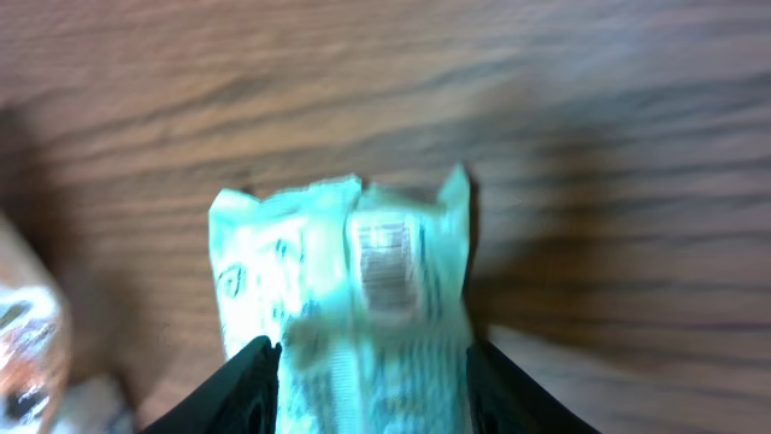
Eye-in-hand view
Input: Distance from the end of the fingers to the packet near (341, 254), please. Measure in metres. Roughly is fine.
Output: Roughly 0.03m
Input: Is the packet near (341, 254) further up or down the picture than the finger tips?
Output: Up
